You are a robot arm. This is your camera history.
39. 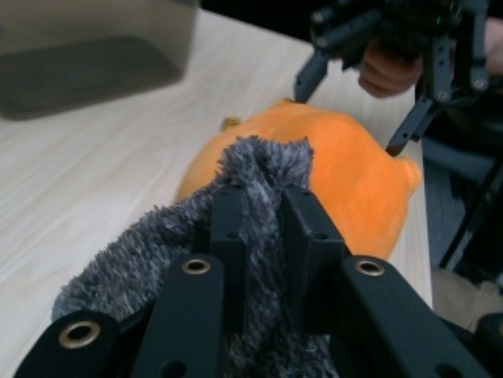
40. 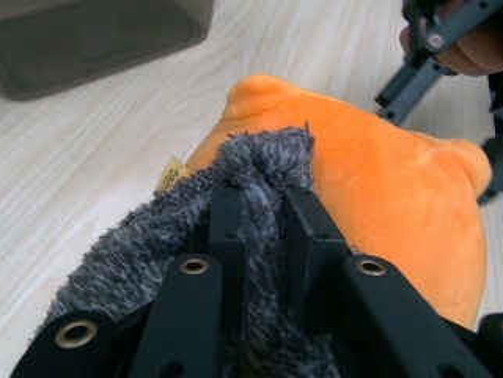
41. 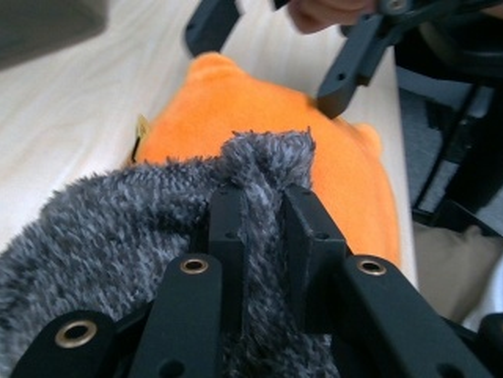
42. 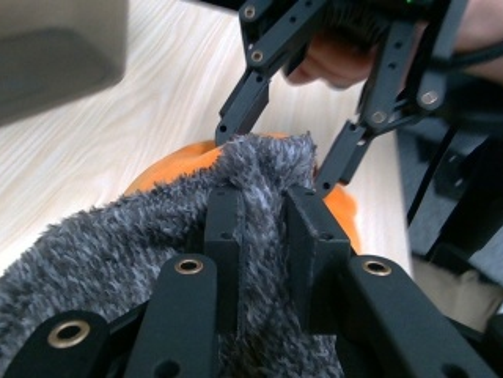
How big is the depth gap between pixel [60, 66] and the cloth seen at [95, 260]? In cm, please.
Compared with the cloth seen at [95, 260], pixel [60, 66] is farther from the lens by 18.2 cm.

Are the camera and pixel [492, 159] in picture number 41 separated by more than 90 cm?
No

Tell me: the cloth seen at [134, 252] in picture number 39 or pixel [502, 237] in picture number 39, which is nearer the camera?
Weighing the cloth seen at [134, 252] in picture number 39 against pixel [502, 237] in picture number 39 for camera distance, the nearer is the cloth seen at [134, 252] in picture number 39.

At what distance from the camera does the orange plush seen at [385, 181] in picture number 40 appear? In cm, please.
Measured from the camera, the orange plush seen at [385, 181] in picture number 40 is 11.7 cm away.

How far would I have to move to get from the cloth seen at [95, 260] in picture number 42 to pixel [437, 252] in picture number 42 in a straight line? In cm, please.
Measured point to point, the cloth seen at [95, 260] in picture number 42 and pixel [437, 252] in picture number 42 are 51.9 cm apart.

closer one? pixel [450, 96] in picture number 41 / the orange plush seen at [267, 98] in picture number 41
Between pixel [450, 96] in picture number 41 and the orange plush seen at [267, 98] in picture number 41, the one closer to the camera is the orange plush seen at [267, 98] in picture number 41.

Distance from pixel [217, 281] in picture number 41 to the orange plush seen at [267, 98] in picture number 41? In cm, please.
Measured in 3D, the distance from the orange plush seen at [267, 98] in picture number 41 to pixel [217, 281] in picture number 41 is 10.1 cm.

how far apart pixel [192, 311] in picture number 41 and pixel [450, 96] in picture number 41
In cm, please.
Measured in 3D, the distance from pixel [192, 311] in picture number 41 to pixel [450, 96] in picture number 41 is 168.9 cm.

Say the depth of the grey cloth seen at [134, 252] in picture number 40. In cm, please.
The z-distance from the camera to the grey cloth seen at [134, 252] in picture number 40 is 9.1 cm.

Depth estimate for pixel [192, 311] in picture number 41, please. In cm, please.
The z-distance from the camera to pixel [192, 311] in picture number 41 is 5.7 cm.

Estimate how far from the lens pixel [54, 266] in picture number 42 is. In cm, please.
Pixel [54, 266] in picture number 42 is at a depth of 9.7 cm.

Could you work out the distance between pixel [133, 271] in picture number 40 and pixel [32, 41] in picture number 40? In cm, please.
A straight line from pixel [133, 271] in picture number 40 to pixel [32, 41] in picture number 40 would be 21.2 cm long.

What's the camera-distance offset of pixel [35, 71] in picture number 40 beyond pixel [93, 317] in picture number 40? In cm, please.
The depth gap between pixel [93, 317] in picture number 40 and the farther pixel [35, 71] in picture number 40 is 17.8 cm.

